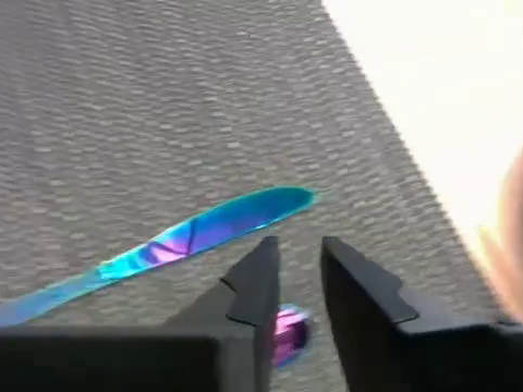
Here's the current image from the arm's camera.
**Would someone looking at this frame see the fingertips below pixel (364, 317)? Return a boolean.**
False

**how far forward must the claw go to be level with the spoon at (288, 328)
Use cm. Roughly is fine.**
About 5 cm

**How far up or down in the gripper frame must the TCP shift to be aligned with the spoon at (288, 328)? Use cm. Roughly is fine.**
7 cm down

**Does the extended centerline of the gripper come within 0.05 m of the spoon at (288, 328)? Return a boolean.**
False

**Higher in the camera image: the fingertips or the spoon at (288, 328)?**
The fingertips

